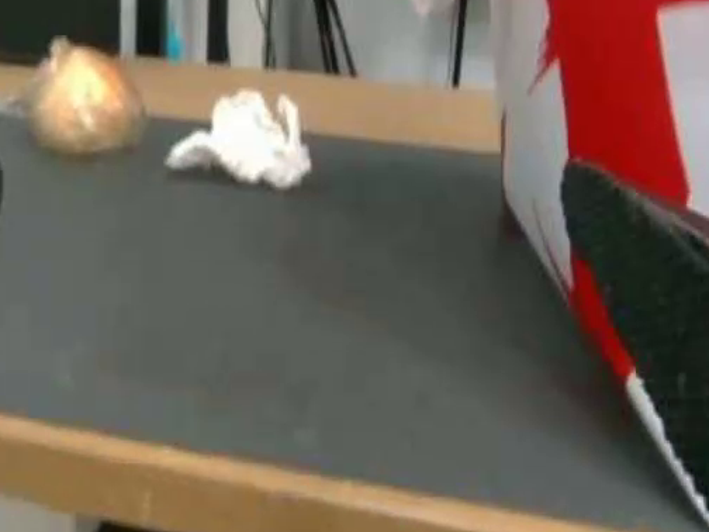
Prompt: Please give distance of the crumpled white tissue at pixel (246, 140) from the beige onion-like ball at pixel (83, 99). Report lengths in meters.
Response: Roughly 0.129 m

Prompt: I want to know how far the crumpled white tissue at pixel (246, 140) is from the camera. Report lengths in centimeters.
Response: Roughly 50.0 cm

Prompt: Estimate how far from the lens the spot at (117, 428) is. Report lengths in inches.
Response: Roughly 10.1 in

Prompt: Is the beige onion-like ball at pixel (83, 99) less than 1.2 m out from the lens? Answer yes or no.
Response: Yes

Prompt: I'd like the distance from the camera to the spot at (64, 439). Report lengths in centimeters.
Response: Roughly 24.7 cm

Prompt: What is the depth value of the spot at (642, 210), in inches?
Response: Roughly 4.4 in

